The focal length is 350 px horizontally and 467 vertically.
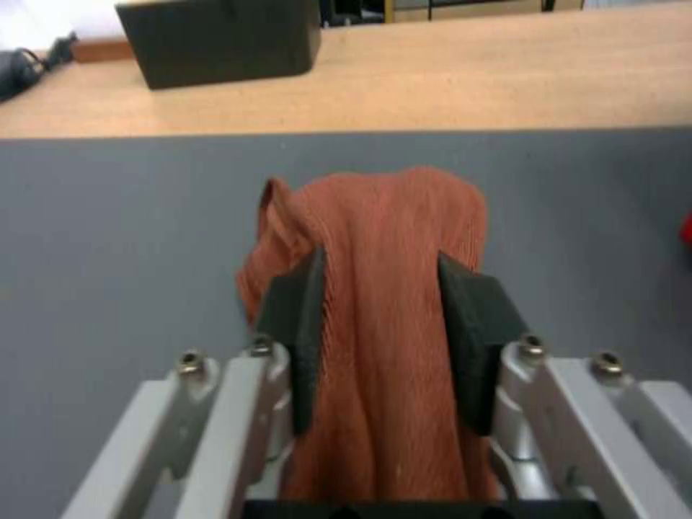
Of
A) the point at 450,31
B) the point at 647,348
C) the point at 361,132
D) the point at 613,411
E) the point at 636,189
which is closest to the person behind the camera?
the point at 613,411

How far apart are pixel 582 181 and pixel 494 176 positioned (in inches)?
2.46

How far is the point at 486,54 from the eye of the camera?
0.424m

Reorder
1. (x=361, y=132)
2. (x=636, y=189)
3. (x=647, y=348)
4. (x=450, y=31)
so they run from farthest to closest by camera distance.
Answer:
(x=450, y=31) → (x=361, y=132) → (x=636, y=189) → (x=647, y=348)

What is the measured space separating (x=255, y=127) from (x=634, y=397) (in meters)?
0.361

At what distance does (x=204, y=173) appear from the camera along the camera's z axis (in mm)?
326

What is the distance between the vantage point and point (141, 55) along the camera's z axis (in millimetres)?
443

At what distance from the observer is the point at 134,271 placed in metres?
0.256

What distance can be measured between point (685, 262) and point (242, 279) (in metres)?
0.266

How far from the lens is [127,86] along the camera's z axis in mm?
489

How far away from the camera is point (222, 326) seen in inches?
8.51

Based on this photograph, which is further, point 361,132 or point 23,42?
point 23,42

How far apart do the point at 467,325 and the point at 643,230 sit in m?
0.209

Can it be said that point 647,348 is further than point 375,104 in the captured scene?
No

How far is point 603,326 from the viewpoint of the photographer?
7.43 inches

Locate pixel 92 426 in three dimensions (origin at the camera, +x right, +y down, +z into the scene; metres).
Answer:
(-0.135, 0.066, 0.185)

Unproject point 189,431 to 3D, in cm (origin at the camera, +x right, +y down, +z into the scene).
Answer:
(-3.5, 2.9, 7.9)

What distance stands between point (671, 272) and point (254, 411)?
25.0 centimetres

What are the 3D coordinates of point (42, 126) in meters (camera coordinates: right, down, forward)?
(-0.376, -0.124, 0.434)

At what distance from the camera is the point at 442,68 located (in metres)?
0.413

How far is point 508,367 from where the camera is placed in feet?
0.271

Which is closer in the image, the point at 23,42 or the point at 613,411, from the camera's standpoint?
the point at 613,411

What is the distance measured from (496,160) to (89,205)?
0.358 meters
